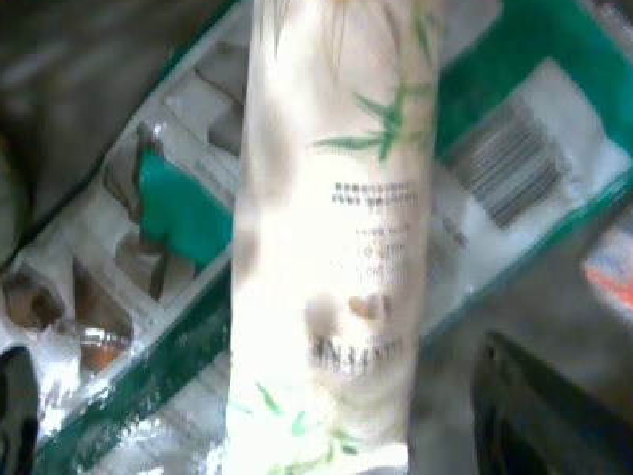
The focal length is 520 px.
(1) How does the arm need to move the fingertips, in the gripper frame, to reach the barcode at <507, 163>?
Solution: right: 0.091 m, up: 0.003 m, forward: 0.091 m
